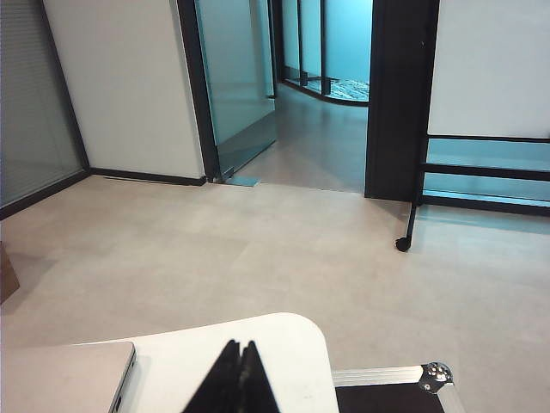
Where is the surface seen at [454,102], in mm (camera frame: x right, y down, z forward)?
(731, -429, 1648)

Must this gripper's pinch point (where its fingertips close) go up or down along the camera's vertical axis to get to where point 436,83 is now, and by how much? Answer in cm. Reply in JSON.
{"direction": "up", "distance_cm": 54.7}

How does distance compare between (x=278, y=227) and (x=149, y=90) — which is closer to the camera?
(x=278, y=227)

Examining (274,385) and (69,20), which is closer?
(274,385)

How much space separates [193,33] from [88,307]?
5.056 ft

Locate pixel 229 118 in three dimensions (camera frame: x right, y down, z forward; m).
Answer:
(-0.345, -0.588, 2.645)

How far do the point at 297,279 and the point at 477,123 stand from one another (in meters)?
0.999

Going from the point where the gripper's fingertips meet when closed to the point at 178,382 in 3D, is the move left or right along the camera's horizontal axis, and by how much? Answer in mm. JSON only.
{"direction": "left", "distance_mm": 90}

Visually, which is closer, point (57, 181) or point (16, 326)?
point (16, 326)

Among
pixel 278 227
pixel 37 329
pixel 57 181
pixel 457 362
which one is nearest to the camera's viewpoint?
pixel 457 362

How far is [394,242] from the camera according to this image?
1.839m

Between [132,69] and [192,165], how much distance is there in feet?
2.239

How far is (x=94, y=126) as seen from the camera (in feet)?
8.986

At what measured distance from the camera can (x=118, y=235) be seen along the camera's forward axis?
6.781 feet

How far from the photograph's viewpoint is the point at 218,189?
253.7 cm

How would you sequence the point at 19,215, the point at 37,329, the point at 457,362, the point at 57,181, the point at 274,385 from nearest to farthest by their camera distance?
the point at 274,385
the point at 457,362
the point at 37,329
the point at 19,215
the point at 57,181

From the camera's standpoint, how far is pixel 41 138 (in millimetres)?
2565

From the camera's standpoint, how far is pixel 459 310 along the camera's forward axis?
4.633 ft

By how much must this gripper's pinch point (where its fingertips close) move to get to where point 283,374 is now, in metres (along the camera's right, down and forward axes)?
(0.012, 0.128, 0.287)

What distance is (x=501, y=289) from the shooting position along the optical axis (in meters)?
1.495

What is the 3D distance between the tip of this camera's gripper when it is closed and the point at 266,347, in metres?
0.339

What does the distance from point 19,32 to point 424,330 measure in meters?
2.719

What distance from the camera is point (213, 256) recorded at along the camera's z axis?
1826mm

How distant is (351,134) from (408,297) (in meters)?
2.173

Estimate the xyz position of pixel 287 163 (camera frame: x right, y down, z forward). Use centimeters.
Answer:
(5.6, -31.5, 290.9)

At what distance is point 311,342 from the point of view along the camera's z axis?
41.8cm

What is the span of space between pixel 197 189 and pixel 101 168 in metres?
0.871
